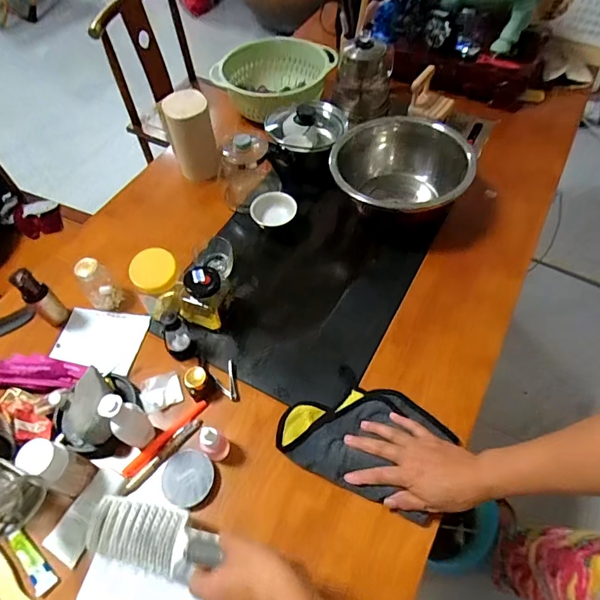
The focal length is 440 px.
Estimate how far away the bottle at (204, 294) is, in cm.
70.2
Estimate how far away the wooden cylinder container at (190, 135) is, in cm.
86.0
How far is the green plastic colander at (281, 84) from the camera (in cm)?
101.6
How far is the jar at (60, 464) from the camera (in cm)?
54.7
